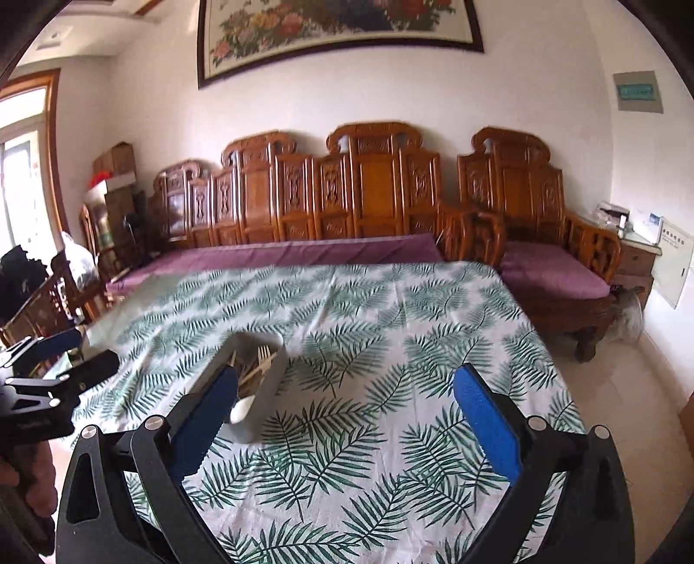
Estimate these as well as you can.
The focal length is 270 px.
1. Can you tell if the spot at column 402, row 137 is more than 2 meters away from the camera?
No.
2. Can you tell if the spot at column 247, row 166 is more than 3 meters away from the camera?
No.
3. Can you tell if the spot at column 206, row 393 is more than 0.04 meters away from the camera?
Yes.
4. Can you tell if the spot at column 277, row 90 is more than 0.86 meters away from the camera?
Yes.
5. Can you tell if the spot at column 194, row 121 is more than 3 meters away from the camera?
No.
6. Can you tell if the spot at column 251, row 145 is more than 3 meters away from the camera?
No.
